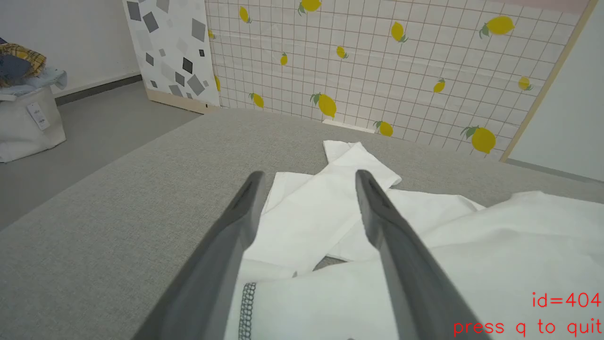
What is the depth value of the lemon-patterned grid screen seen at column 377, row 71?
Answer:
81.6 centimetres.
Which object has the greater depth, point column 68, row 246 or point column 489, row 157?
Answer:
Point column 489, row 157.
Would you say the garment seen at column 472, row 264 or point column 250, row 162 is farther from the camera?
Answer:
Point column 250, row 162.
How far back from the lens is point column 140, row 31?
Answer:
111.8 centimetres.
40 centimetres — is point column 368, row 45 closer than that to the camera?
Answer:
Nope.
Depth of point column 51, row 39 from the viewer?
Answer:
114.7 centimetres.
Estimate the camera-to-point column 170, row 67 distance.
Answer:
116.8 centimetres.
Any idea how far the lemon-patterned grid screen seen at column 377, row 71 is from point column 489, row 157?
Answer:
49.7 centimetres.
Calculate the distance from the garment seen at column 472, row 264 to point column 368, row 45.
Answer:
77.3 centimetres.
